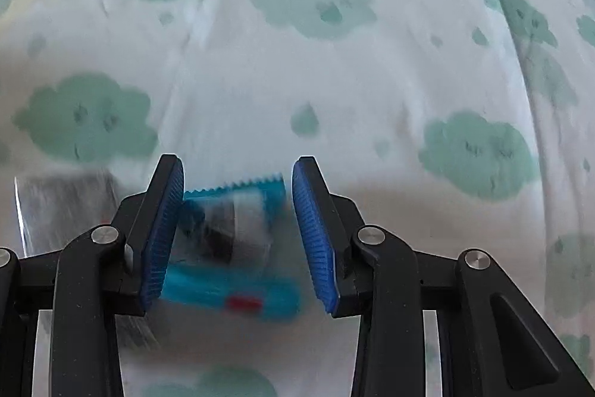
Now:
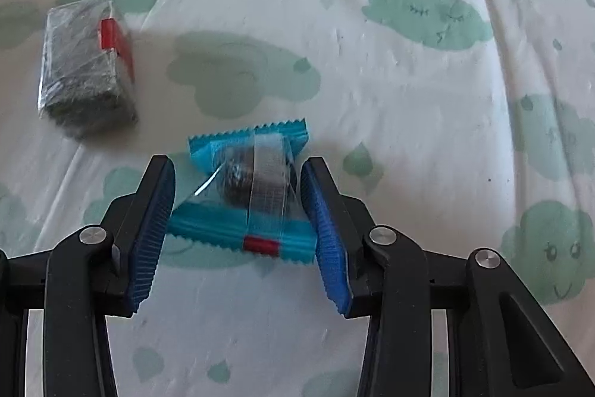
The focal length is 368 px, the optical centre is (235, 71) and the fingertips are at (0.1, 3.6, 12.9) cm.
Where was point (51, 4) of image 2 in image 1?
[8, 124]
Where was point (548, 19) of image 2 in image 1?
[581, 133]
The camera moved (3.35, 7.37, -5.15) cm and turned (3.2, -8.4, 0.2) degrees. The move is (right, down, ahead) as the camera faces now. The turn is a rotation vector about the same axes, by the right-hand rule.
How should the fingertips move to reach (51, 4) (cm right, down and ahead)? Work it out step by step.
Same point in image 1: (8, 124)
Lens distortion: too large to triangulate
Depth ≈ 20.7 cm
Right of the camera ≈ -11.5 cm
Down from the camera ≈ -4.2 cm
Offset = (right, down, depth) - fingertips = (-11.5, -4.2, 20.7) - (0.1, 3.6, 12.9) = (-11.6, -7.8, 7.8) cm
Between the fingers? no
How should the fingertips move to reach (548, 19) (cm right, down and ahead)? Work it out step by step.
Same point in image 1: (581, 133)
Lens distortion: too large to triangulate
Depth ≈ 15.9 cm
Right of the camera ≈ 18.8 cm
Down from the camera ≈ -3.1 cm
Offset = (right, down, depth) - fingertips = (18.8, -3.1, 15.9) - (0.1, 3.6, 12.9) = (18.7, -6.7, 3.0) cm
Between the fingers? no
